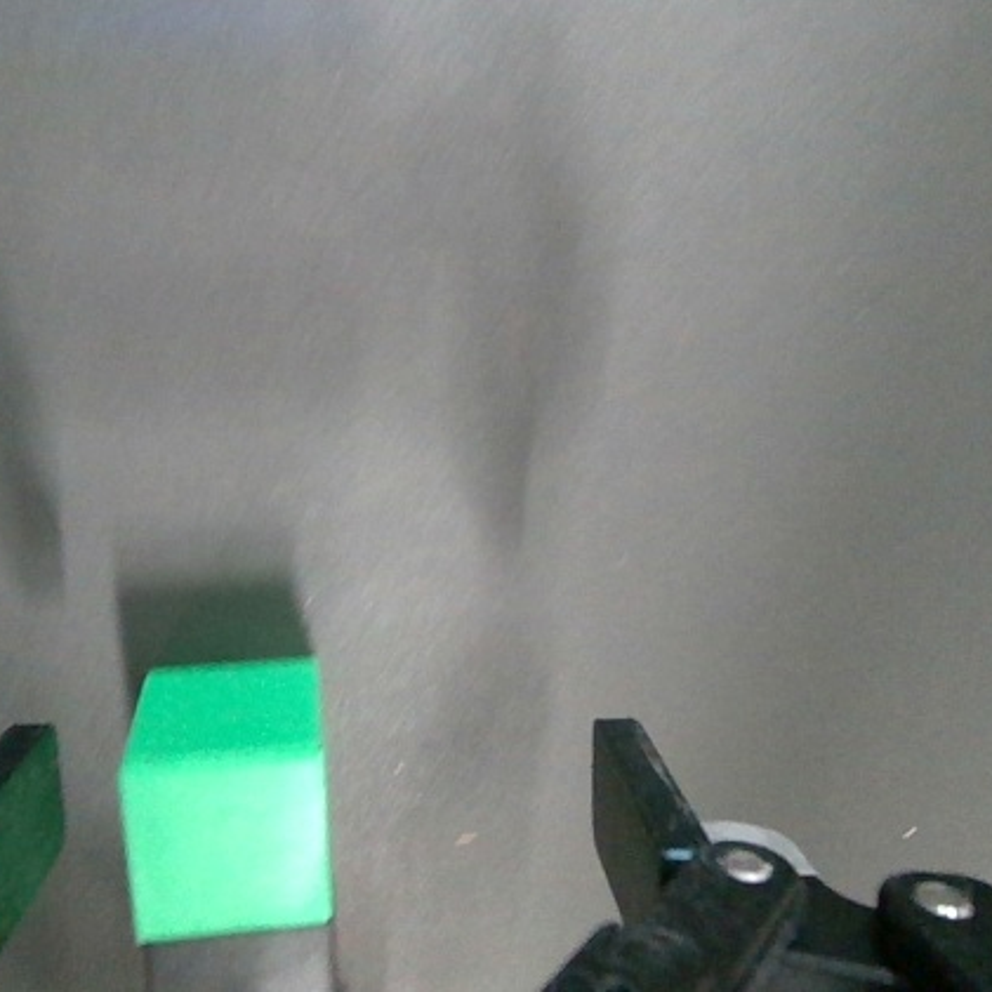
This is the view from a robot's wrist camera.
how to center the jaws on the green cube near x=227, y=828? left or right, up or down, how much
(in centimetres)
1.7 to the left / 0.6 down
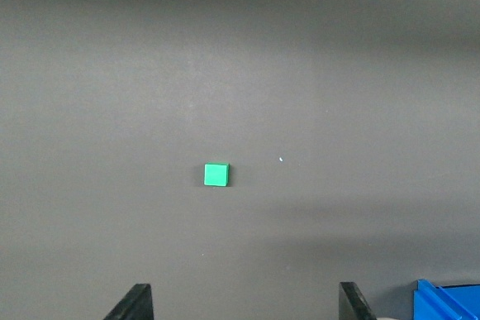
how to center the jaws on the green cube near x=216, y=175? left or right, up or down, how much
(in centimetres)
7.6 to the left / 4.1 up
